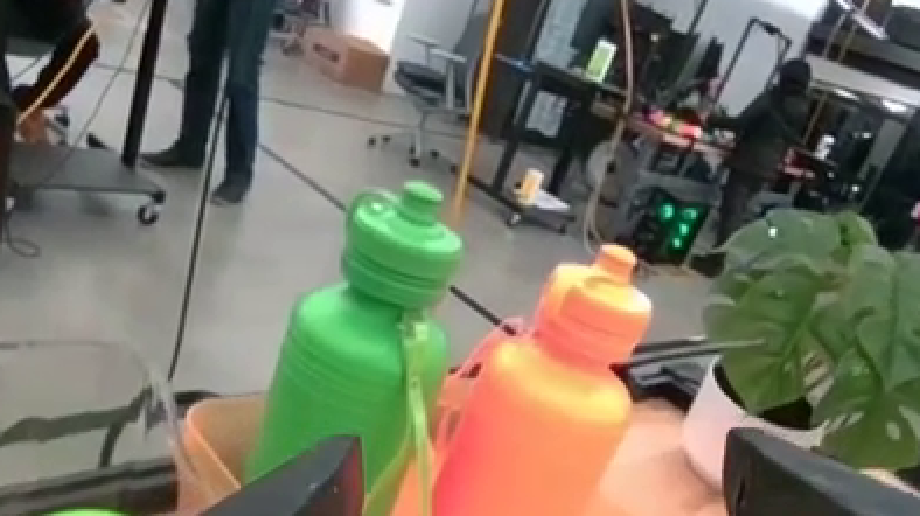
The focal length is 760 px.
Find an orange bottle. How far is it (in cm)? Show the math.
Pixel: (528, 447)
Endpoints: (464, 400), (602, 469)
Size in the image = √((602 − 464)² + (469 − 400)²) = 154 px
True size ≈ 7.0 cm
Depth = focal length × true size ÷ size in the image = 760 × 7.0 ÷ 154 = 34.5 cm
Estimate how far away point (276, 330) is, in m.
2.402
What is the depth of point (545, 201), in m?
4.547
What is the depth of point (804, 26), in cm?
511.7
